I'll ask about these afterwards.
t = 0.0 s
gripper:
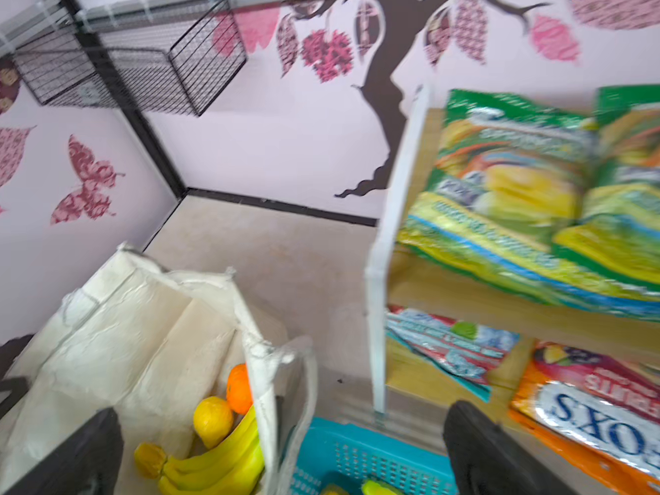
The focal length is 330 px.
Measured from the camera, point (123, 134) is 27.9 inches away.
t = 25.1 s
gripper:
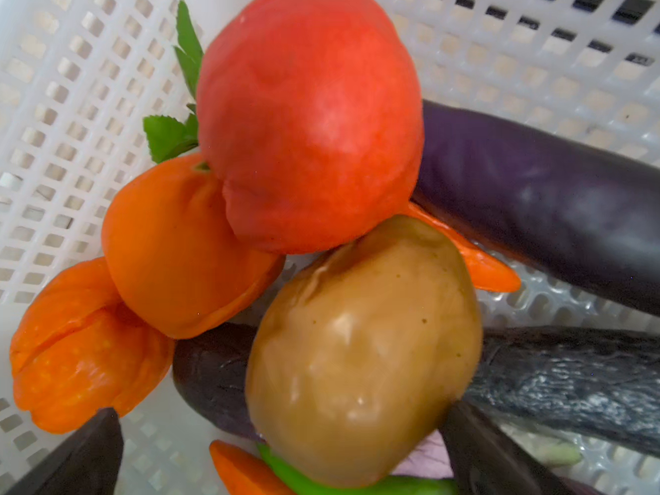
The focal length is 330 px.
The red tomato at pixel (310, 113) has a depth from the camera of 2.9 inches.
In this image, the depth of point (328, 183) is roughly 3.2 inches.
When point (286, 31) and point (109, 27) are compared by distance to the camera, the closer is point (286, 31).
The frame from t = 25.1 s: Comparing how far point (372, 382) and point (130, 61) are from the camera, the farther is point (130, 61).
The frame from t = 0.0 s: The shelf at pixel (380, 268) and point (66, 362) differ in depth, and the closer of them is the shelf at pixel (380, 268).
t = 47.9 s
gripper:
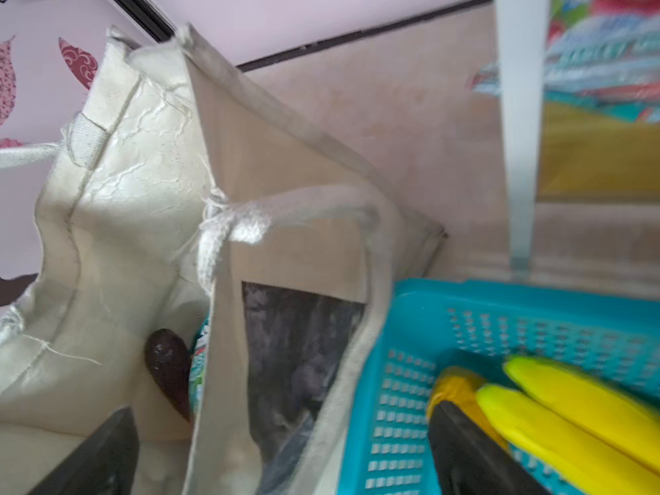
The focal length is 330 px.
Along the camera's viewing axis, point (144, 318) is 12.3 inches out.
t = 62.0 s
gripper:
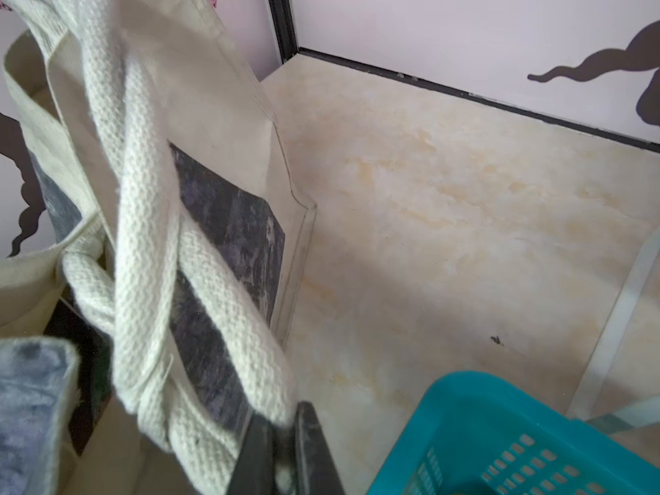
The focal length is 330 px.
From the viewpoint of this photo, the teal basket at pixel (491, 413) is 8.5 inches away.
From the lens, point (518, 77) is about 19.7 inches away.
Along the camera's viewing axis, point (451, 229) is 15.8 inches out.
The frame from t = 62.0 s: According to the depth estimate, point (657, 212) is 15.1 inches from the camera.
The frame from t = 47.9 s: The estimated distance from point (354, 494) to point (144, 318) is 9.2 inches.
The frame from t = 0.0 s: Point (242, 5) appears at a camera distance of 17.8 inches.
